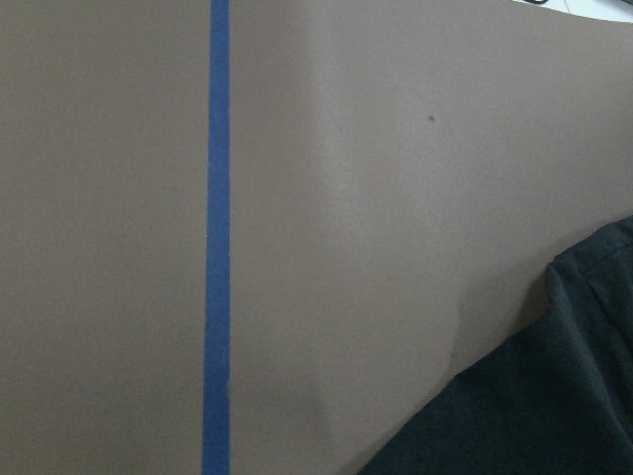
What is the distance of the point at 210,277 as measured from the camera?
208 mm

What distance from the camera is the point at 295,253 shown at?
8.84 inches

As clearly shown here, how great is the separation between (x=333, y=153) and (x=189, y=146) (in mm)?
72

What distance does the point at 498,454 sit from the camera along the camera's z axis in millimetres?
208

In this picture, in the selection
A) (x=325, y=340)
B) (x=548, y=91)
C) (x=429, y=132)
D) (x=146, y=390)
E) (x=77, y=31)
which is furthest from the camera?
(x=548, y=91)

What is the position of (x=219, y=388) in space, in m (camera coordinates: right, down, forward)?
(-0.038, 0.059, 0.192)

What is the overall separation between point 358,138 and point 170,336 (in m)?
0.140

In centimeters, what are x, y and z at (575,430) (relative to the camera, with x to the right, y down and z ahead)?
(11.3, 8.5, 21.3)

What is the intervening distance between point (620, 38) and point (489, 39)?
0.425 ft

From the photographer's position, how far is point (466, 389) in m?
0.217

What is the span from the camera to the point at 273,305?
211mm

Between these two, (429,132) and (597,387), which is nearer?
(597,387)

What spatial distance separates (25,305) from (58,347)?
20 mm

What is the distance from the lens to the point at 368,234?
9.43 inches

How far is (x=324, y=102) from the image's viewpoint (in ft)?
0.870

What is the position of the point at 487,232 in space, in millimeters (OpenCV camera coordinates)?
(91, -3, 261)

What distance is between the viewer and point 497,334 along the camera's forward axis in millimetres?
237

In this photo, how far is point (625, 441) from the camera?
21.5 centimetres

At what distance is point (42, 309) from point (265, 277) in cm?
8.7

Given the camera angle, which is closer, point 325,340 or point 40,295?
point 40,295

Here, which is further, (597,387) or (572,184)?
(572,184)

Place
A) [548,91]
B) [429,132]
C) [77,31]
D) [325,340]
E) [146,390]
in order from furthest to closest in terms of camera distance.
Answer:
1. [548,91]
2. [429,132]
3. [77,31]
4. [325,340]
5. [146,390]
